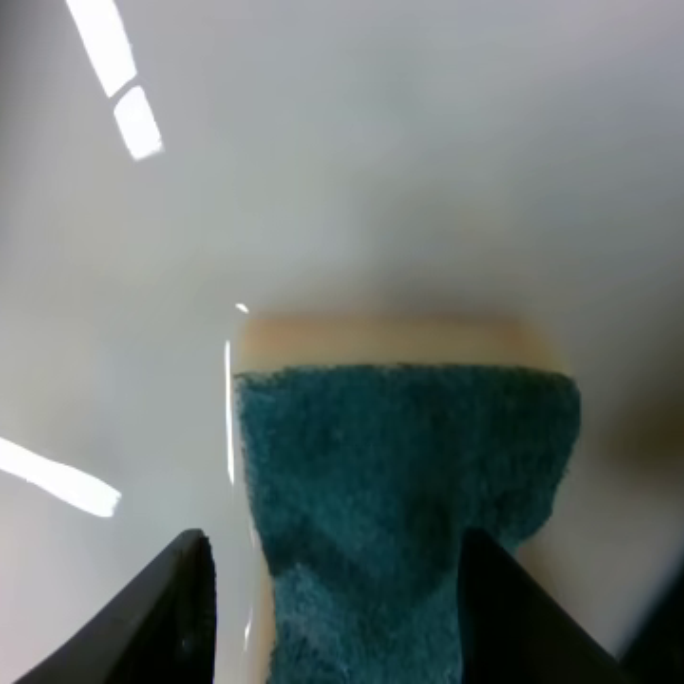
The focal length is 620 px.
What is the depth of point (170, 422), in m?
0.12
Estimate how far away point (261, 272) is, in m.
0.12
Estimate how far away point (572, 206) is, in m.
0.11
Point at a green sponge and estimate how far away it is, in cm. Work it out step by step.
Position in the image: (405, 455)
Opposite edges: (255, 524), (540, 524)
Size in the image = 540 - 255 = 285 px
Physical size ≈ 4.8 cm
Depth = focal length * physical size / size in the image = 620 * 4.8 / 285 = 10.4 cm
